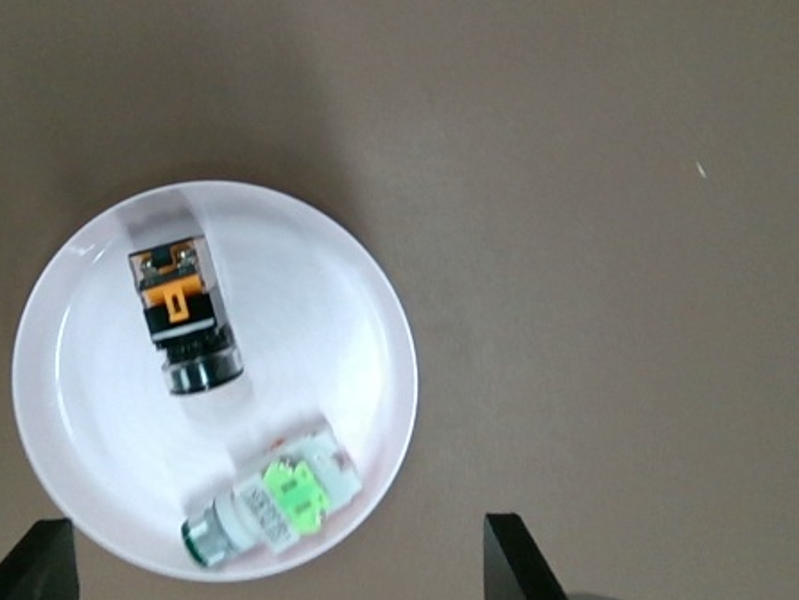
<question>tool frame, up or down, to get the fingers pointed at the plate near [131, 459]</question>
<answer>It's down in the gripper's frame.</answer>
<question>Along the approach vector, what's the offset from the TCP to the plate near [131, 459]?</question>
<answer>About 6 inches along the axis.</answer>
